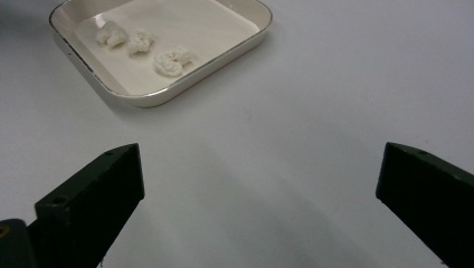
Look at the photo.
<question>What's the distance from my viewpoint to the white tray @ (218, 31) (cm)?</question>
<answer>21.8 cm</answer>
